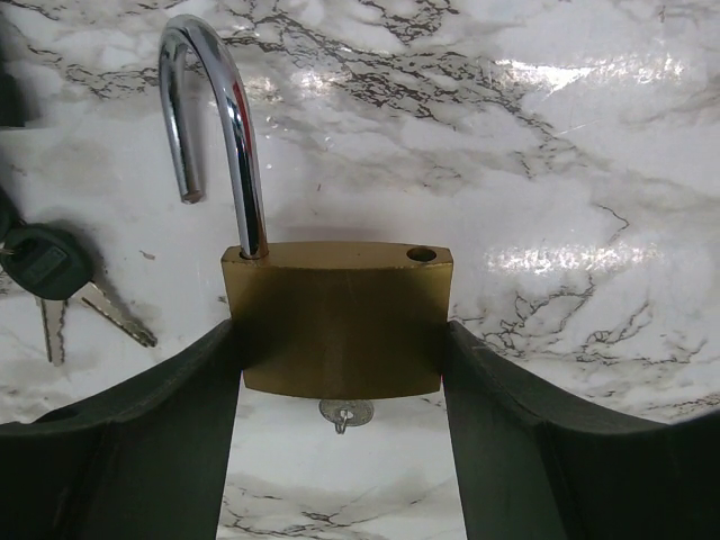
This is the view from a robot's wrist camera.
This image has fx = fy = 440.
How far is the point at 471,521 from me, looking through this camera in cm?

10.7 cm.

How far is the point at 196,398 from me, looking through this camera in cm?

9.9 cm.

How far is the key at pixel 43,260 from me, looking through this camera in cm?

16.2 cm.

How far is the brass padlock at pixel 338,299 from me, looking through this camera in cm?

12.6 cm.

How far is the point at 174,90 from me, looking through this camera in cm?

14.5 cm.

How far is the point at 674,173 from me, looking through this camera in cm?

15.6 cm.

Estimate the real-world distance between the brass padlock at pixel 338,299 and the key at pixel 43,260. [cm]

11.8 cm.

What's the depth to the point at 304,38 in cm?

14.4 cm.

